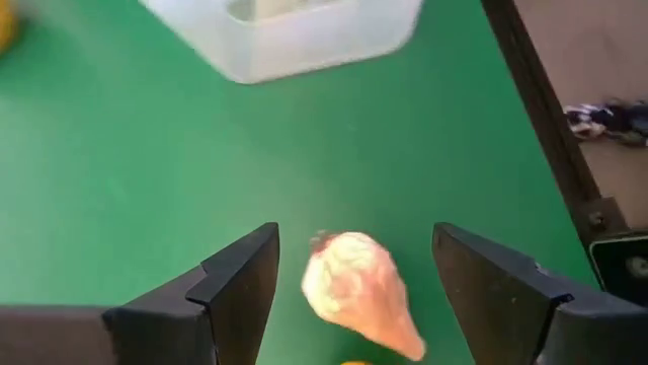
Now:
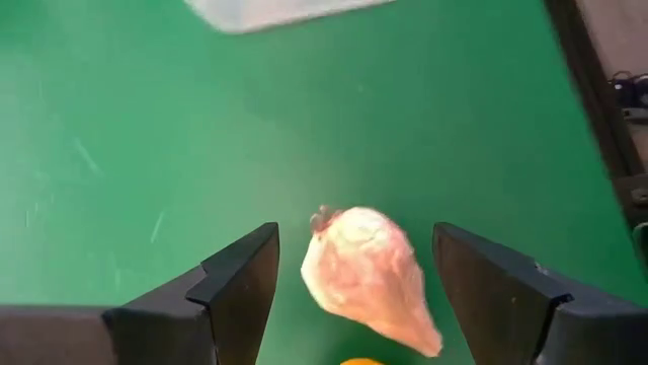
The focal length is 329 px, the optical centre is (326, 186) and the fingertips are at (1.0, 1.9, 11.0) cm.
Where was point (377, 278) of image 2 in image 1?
[365, 290]
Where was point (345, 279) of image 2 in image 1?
[338, 291]
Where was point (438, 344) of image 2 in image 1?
[422, 349]
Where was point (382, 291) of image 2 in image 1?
[370, 301]
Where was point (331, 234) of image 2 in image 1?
[327, 254]
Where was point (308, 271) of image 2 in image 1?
[307, 284]
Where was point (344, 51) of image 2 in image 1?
[339, 98]
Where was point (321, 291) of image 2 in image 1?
[318, 301]
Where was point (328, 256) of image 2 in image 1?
[324, 272]
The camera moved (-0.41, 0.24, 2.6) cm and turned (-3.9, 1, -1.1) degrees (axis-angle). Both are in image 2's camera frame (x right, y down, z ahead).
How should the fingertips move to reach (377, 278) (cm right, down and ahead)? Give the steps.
Same point in image 1: (365, 290)
Lens distortion: small
Corrected for the turn = (365, 290) rotated by (3.9, -1, 1.1) degrees = (357, 266)
Parallax in x = 357 - 377 = -20 px
Pixels from centre = 357 - 326 = 31 px
Depth = (focal length * move right - pixels from centre * move ahead) / parallax = (329 * (-0.41) - 31 * 2.6) / (-20) = (-134.89 - 80.6) / (-20) = -215.49 / (-20) = 10.8 cm
Right of the camera = (x - centre x) * depth / focal length = (377 - 326) * 10.8 / 329 = 1.7 cm
Down from the camera = (y - centre y) * depth / focal length = (278 - 186) * 10.8 / 329 = 3.0 cm
From the fingertips = (right, down, depth) - fingertips = (1.7, 3.0, 10.8) - (1.0, 1.9, 11.0) = (0.7, 1.1, -0.2) cm
Would closing now pinch that exact spot? maybe
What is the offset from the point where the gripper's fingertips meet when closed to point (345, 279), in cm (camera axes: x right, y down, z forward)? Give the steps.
Same point in image 1: (338, 291)
Lens distortion: small
Corrected for the turn = (338, 291) rotated by (3.9, -1, 1.1) degrees = (330, 267)
Parallax in x = 330 - 345 = -15 px
Pixels from centre = 330 - 326 = 4 px
Depth = (focal length * move right - pixels from centre * move ahead) / parallax = (329 * (-0.41) - 4 * 2.6) / (-15) = (-134.89 - 10.4) / (-15) = -145.29 / (-15) = 9.7 cm
Right of the camera = (x - centre x) * depth / focal length = (345 - 326) * 9.7 / 329 = 0.6 cm
Down from the camera = (y - centre y) * depth / focal length = (279 - 186) * 9.7 / 329 = 2.7 cm
From the fingertips = (right, down, depth) - fingertips = (0.6, 2.7, 9.7) - (1.0, 1.9, 11.0) = (-0.4, 0.8, -1.3) cm
Would closing now pinch that exact spot? yes
